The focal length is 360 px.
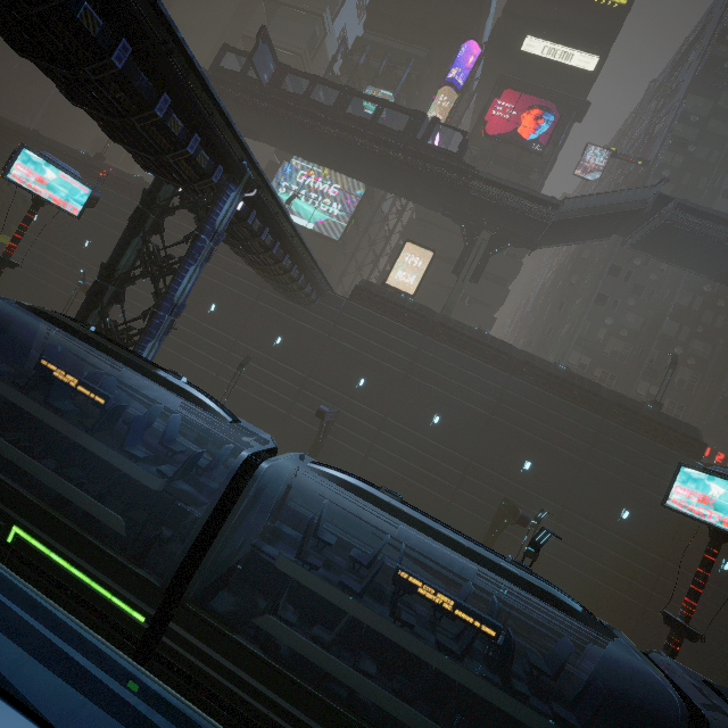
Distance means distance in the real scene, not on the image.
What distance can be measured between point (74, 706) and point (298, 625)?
14.2 ft

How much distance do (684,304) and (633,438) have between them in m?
18.4

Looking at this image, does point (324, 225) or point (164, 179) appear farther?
point (324, 225)

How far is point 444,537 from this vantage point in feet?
23.0

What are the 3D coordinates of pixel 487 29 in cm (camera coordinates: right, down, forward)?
(1529, -4150, 4509)

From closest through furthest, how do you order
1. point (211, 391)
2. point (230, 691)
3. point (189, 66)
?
point (230, 691), point (189, 66), point (211, 391)

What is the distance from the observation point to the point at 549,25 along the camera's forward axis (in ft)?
126

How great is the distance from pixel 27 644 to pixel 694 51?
6440cm

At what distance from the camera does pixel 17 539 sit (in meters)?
6.93

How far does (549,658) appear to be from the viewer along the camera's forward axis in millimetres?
7398

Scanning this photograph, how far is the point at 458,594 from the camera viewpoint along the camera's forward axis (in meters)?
7.77

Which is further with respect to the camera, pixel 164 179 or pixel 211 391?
pixel 211 391

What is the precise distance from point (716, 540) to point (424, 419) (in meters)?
14.7

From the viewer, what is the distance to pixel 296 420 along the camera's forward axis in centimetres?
2461

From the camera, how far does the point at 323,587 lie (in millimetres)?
6367

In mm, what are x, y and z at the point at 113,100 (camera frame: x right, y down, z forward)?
(-5992, -6291, 8695)

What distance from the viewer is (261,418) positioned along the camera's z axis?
25156 millimetres

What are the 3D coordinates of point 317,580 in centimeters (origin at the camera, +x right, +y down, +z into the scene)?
(-81, 381, 639)

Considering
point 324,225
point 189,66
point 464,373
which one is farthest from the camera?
point 324,225

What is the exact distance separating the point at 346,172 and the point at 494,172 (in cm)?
1622

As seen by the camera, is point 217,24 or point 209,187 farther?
point 217,24

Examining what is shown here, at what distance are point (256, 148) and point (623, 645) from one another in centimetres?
5338

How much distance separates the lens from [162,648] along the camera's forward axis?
633 cm
